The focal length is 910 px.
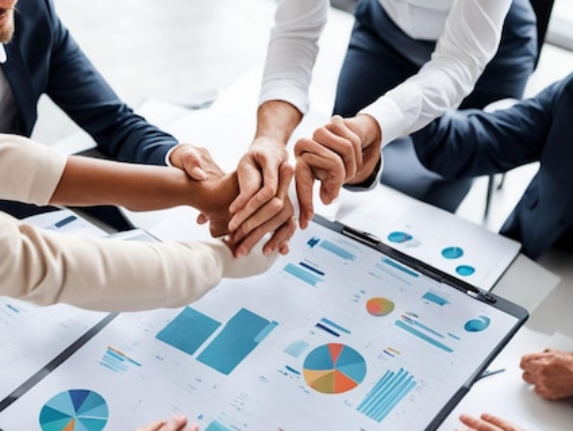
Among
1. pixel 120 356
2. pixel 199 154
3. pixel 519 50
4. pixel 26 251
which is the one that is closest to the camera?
pixel 26 251

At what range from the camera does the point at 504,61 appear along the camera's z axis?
2.35 metres

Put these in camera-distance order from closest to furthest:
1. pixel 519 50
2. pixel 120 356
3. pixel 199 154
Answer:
pixel 120 356, pixel 199 154, pixel 519 50

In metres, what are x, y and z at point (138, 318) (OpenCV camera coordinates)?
(-0.24, 0.17, 1.48)

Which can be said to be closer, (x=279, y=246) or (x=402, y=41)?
(x=279, y=246)

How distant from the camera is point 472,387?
1.44m

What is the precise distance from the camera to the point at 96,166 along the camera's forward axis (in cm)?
158

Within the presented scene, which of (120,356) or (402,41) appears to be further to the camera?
(402,41)

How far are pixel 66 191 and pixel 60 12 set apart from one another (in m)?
2.34

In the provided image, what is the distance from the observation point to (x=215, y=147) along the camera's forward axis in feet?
6.59

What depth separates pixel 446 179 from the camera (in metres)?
2.13

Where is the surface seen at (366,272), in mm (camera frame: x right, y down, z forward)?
(137, 97, 1558)

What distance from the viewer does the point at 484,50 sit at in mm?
1994

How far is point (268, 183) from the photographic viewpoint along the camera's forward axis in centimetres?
163

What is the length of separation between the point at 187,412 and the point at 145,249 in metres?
0.25

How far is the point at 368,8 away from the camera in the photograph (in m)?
2.47

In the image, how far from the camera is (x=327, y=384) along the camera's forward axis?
4.52 ft

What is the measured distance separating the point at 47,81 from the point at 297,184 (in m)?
0.73

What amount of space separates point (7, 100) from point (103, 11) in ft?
6.02

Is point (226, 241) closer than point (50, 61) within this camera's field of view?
Yes

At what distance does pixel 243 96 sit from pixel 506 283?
34.4 inches

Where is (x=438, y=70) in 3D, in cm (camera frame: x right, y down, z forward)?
(33, -31, 197)

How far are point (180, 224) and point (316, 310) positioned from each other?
36 cm
